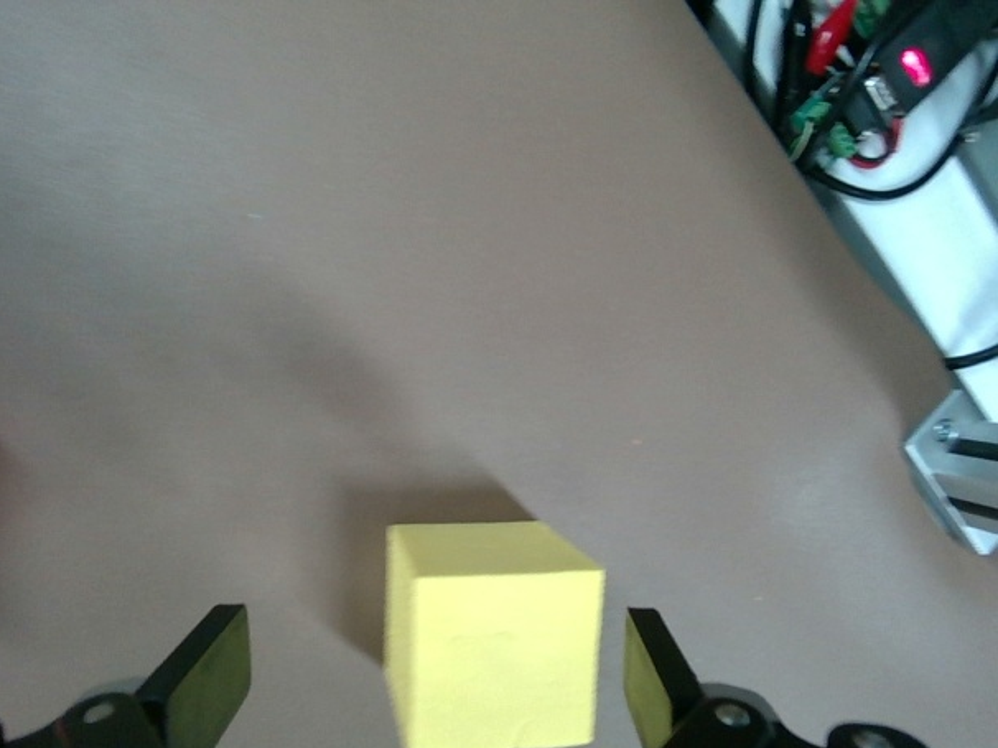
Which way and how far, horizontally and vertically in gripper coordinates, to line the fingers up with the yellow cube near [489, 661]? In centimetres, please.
Right by 1.5 centimetres, then down by 2.2 centimetres
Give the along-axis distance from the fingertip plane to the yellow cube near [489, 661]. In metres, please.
0.034 metres
